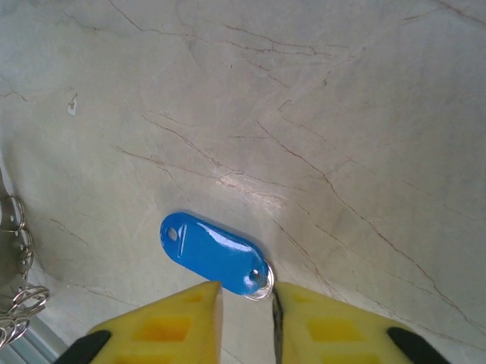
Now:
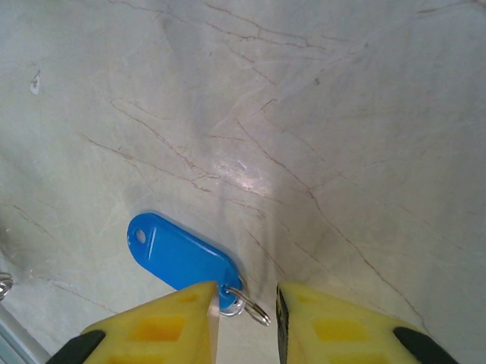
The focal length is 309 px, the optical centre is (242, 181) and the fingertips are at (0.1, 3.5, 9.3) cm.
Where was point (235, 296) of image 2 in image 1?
[263, 280]
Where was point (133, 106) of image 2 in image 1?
[163, 117]
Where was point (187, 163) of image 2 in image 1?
[214, 163]
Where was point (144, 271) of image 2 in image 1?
[177, 266]
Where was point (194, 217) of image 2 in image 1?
[221, 211]
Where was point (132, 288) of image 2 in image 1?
[165, 284]
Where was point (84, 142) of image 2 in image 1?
[118, 154]
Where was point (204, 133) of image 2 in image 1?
[228, 135]
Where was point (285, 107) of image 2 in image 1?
[299, 106]
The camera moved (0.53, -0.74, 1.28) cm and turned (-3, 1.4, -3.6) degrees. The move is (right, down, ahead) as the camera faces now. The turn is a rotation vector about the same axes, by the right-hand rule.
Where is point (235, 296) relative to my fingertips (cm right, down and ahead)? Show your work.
Same point in image 1: (263, 280)
Lens distortion: small
Corrected for the turn = (263, 280) rotated by (3, -1.4, 3.6) degrees = (250, 263)
Disparity in y = 263 - 296 = -33 px
Pixels from centre = 263 - 181 = 82 px
Depth = (focal length · move down - pixels from centre · move ahead) / disparity = (309 · (-0.74) - 82 · 1.28) / (-33) = (-228.66 - 104.96) / (-33) = -333.62 / (-33) = 10.1 cm
Right of the camera = (x - centre x) · depth / focal length = (235 - 242) · 10.1 / 309 = -0.2 cm
Down from the camera = (y - centre y) · depth / focal length = (296 - 181) · 10.1 / 309 = 3.8 cm
Offset = (right, down, depth) - fingertips = (-0.2, 3.8, 10.1) - (0.1, 3.5, 9.3) = (-0.3, 0.3, 0.8) cm
Between the fingers? maybe
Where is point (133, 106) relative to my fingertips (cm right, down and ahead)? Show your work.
Same point in image 1: (163, 117)
Lens distortion: small
Corrected for the turn = (163, 117) rotated by (3, -1.4, 3.6) degrees = (159, 94)
Disparity in x = 159 - 133 = 26 px
Pixels from centre = 159 - 242 = -83 px
Depth = (focal length · move right - pixels from centre · move ahead) / disparity = (309 · 0.53 - (-83) · 1.28) / 26 = (163.77 - (-106.24)) / 26 = 270.01 / 26 = 10.4 cm
Right of the camera = (x - centre x) · depth / focal length = (133 - 242) · 10.4 / 309 = -3.7 cm
Down from the camera = (y - centre y) · depth / focal length = (106 - 181) · 10.4 / 309 = -2.5 cm
Offset = (right, down, depth) - fingertips = (-3.7, -2.5, 10.4) - (0.1, 3.5, 9.3) = (-3.8, -6.0, 1.1) cm
Between the fingers? no
